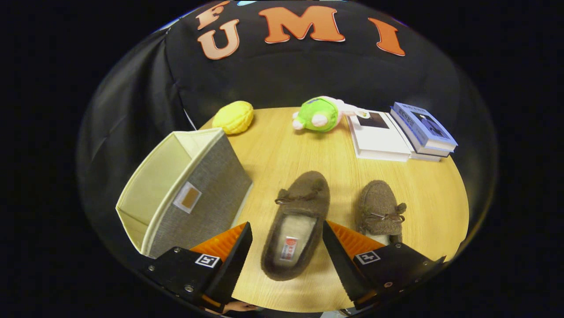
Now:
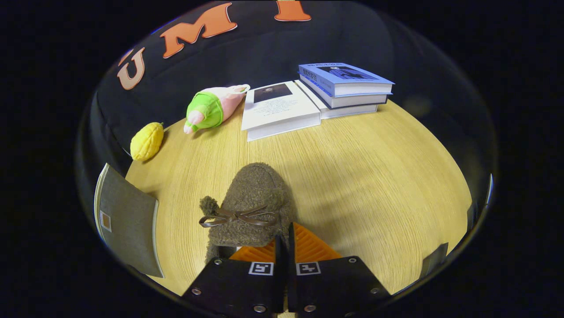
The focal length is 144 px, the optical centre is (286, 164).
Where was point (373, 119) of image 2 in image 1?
[436, 167]
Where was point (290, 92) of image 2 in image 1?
[386, 126]
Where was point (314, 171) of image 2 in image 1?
[401, 194]
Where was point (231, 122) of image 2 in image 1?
[336, 133]
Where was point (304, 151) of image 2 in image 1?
[396, 179]
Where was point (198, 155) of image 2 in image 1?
[306, 153]
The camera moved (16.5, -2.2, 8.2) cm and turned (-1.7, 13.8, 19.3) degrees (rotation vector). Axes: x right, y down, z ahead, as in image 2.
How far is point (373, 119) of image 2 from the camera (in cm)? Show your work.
In image 1: (436, 167)
Lens distortion: too large to triangulate
Estimated depth ≈ 28.2 cm
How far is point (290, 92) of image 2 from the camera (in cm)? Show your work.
In image 1: (386, 126)
Lens distortion: too large to triangulate
Estimated depth ≈ 35.1 cm
